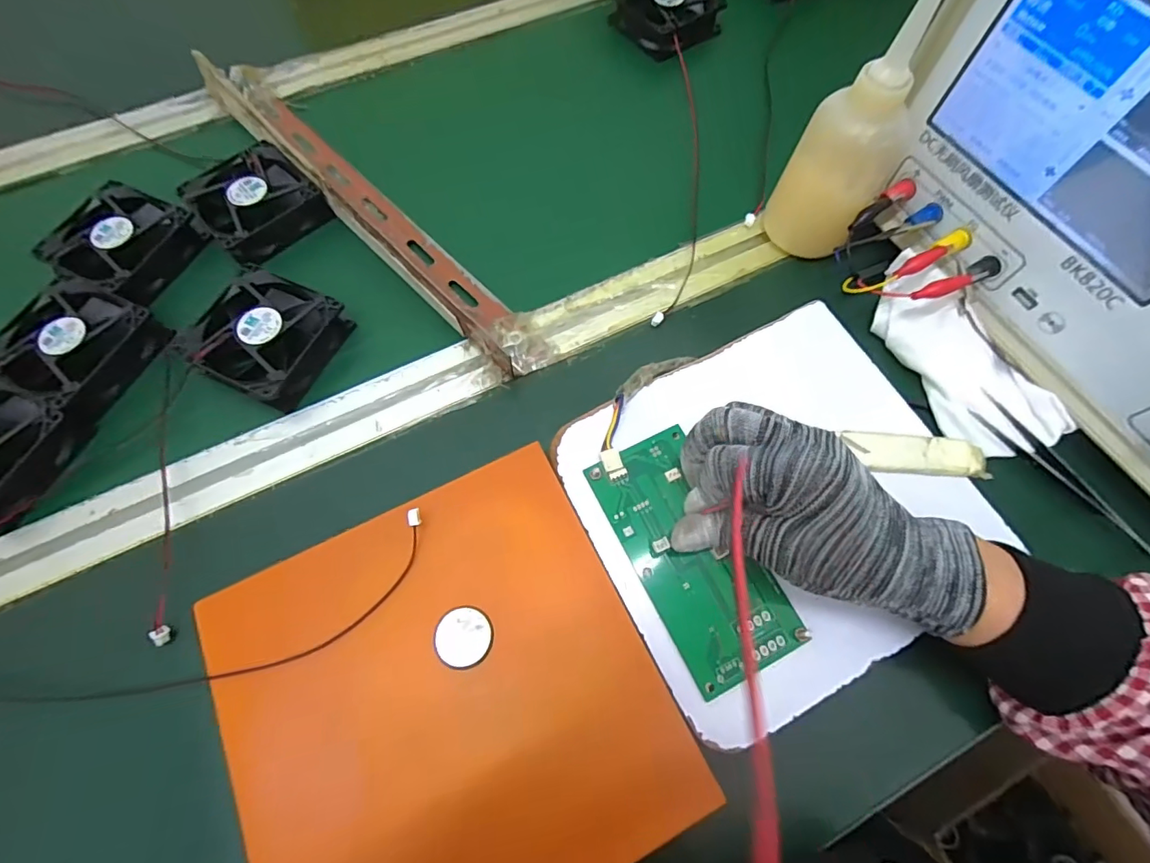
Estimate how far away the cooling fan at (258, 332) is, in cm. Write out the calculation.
Opposite edges: (305, 286), (231, 388)
Actual span ~ 8.5 cm
Apparent span = sqrt((305 - 231)**2 + (388 - 286)**2) = 126 px
Focal length ~ 510 px
Distance = focal length * actual span / apparent span = 510 * 8.5 / 126 = 34.4 cm
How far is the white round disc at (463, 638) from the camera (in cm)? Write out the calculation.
Opposite edges: (463, 606), (463, 669)
Actual span ~ 3.2 cm
Apparent span = 669 - 606 = 63 px
Distance = focal length * actual span / apparent span = 510 * 3.2 / 63 = 25.9 cm
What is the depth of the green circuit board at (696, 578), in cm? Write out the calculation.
Opposite edges: (629, 447), (762, 669)
Actual span ~ 14.2 cm
Apparent span = sqrt((762 - 629)**2 + (669 - 447)**2) = 259 px
Distance = focal length * actual span / apparent span = 510 * 14.2 / 259 = 28.0 cm
